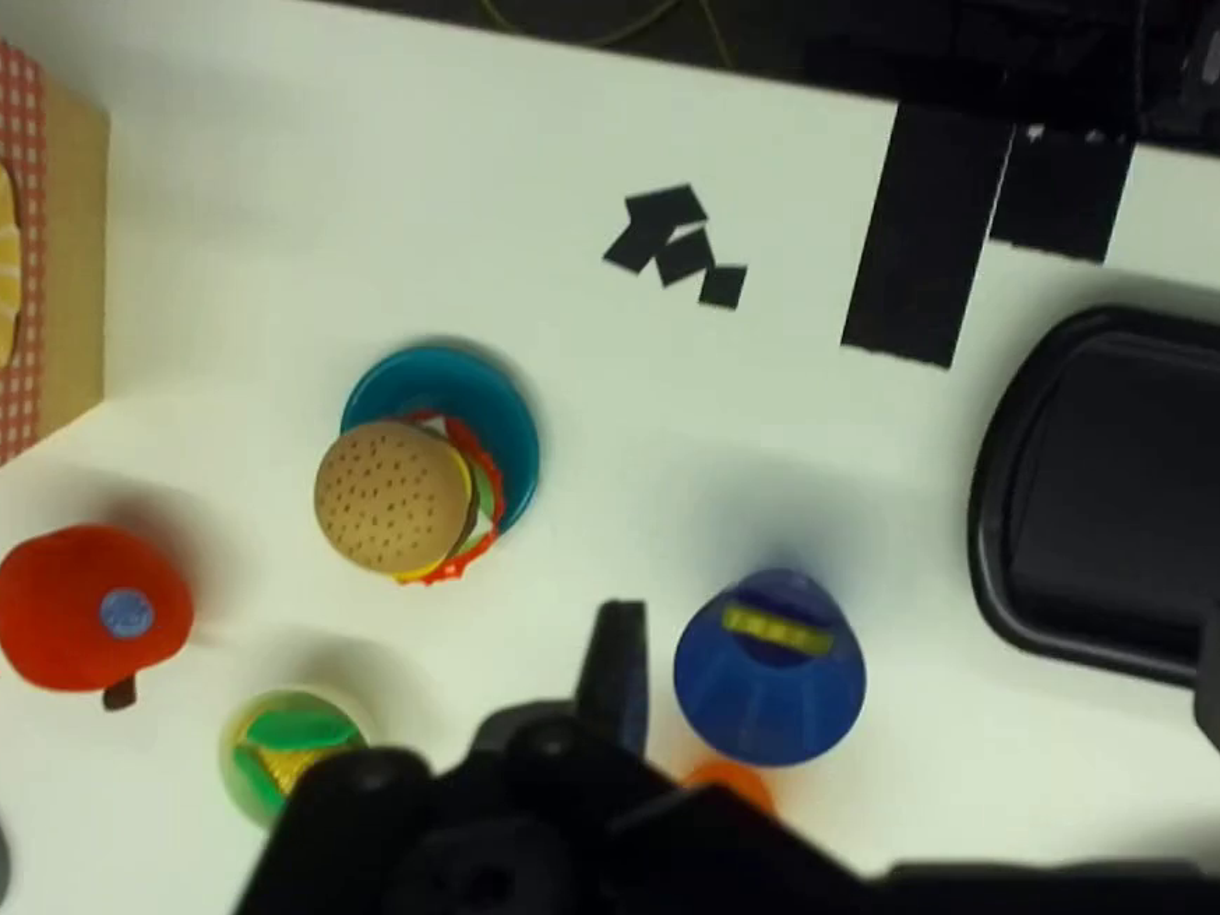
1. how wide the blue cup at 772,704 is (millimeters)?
78
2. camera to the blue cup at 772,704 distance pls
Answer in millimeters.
431
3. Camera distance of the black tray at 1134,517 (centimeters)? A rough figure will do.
46
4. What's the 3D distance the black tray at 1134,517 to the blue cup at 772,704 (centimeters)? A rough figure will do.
18
